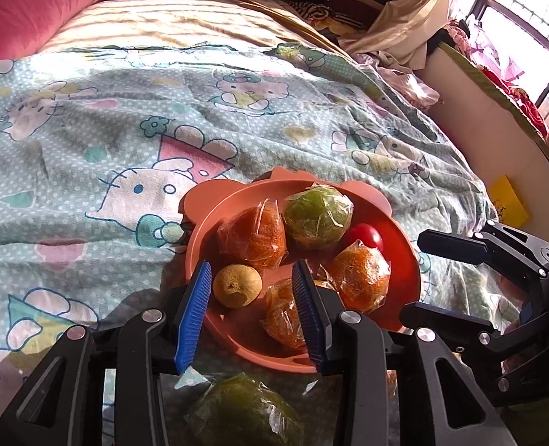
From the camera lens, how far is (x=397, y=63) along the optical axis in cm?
126.0

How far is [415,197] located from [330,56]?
0.985 feet

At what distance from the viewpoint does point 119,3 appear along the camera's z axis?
1.430ft

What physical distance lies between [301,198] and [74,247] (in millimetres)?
144

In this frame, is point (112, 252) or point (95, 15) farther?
point (95, 15)

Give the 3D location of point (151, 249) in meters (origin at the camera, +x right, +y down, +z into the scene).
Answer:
(-0.069, 0.016, 0.134)

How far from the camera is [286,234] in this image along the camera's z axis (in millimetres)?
175

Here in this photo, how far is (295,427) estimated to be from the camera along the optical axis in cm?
8.9

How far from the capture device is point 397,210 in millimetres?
210

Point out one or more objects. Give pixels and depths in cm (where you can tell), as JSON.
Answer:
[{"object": "small brown fruit", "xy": [237, 285], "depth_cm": 13.4}, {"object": "orange plate", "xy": [208, 316]}, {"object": "bedspread", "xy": [40, 156], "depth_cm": 12.9}]

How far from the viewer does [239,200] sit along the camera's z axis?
17.1 centimetres

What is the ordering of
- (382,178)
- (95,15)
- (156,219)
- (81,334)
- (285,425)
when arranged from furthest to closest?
(95,15) > (382,178) > (156,219) > (285,425) > (81,334)

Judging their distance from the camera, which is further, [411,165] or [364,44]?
[364,44]

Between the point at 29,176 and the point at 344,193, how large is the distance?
0.243 metres

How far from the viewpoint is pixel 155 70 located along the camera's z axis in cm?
24.2

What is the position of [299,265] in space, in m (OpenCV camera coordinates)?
(0.011, 0.019, 0.115)

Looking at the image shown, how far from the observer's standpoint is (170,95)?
0.221 m

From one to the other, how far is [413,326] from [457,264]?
14.7 cm
